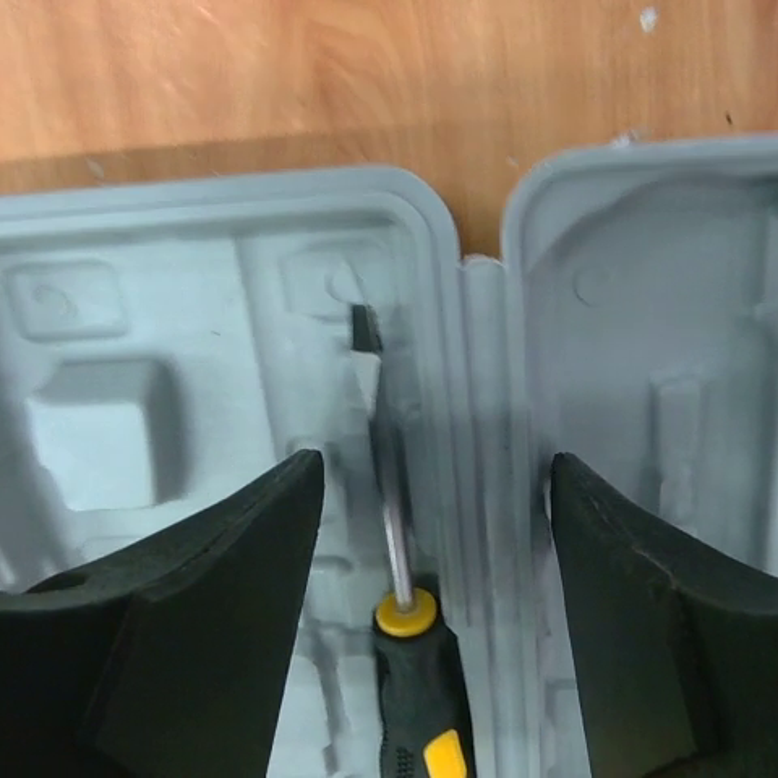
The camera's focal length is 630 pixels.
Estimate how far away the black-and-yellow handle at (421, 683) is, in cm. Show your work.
Actual span ≈ 2.0 cm
Endpoints: (380, 686), (463, 682)
Span in the image = √((463 - 380)² + (686 - 682)²) = 83 px
Distance from the camera = focal length · actual span / span in the image = 630 · 2.0 / 83 = 15.2 cm
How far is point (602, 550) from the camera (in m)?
0.096
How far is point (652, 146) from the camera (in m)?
0.109
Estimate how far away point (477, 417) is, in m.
0.127
